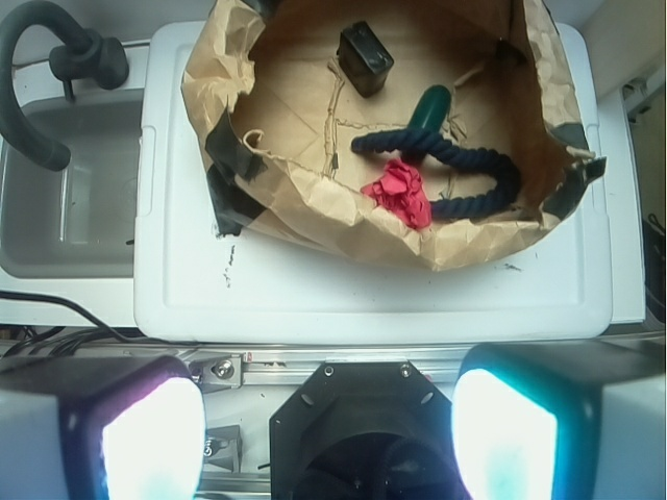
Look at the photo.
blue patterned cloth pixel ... Blue patterned cloth not visible.
